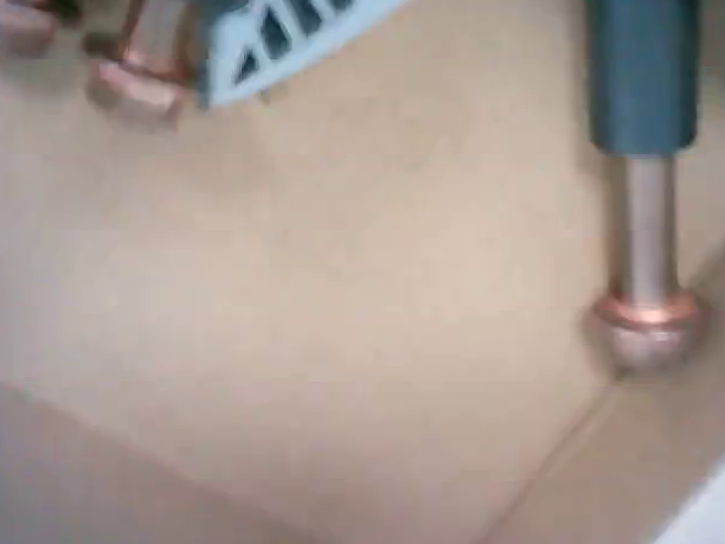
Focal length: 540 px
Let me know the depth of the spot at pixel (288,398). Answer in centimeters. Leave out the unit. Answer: 18.4
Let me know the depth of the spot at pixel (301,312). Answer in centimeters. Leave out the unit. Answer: 17.5
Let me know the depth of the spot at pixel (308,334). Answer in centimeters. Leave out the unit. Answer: 17.7
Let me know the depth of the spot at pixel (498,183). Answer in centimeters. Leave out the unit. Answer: 16.2
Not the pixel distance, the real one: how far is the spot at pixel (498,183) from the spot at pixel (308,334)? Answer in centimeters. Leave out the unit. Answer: 7.7
